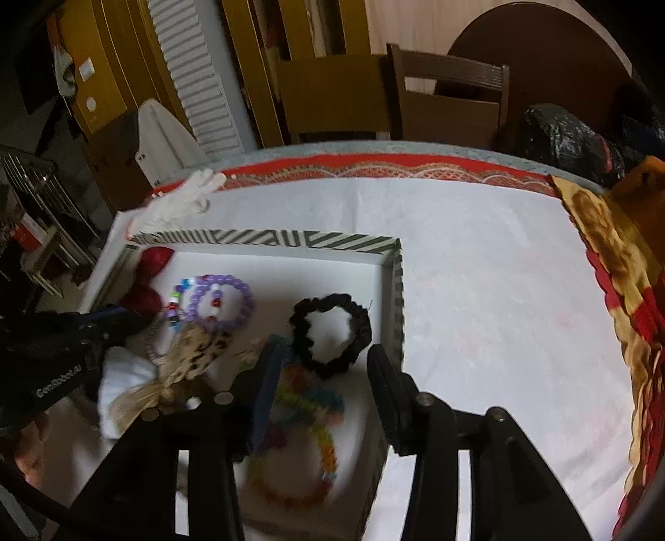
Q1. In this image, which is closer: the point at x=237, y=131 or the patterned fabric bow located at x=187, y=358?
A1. The nearer one is the patterned fabric bow located at x=187, y=358.

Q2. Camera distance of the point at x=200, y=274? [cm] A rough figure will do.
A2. It's about 25 cm away.

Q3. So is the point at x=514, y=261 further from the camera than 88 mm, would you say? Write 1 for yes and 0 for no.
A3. 1

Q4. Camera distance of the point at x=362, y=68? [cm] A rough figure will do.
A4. It's roughly 53 cm from the lens.

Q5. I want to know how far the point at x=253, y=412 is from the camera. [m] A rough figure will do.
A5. It's 0.07 m away.

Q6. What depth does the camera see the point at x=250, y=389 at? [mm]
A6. That's 82 mm.

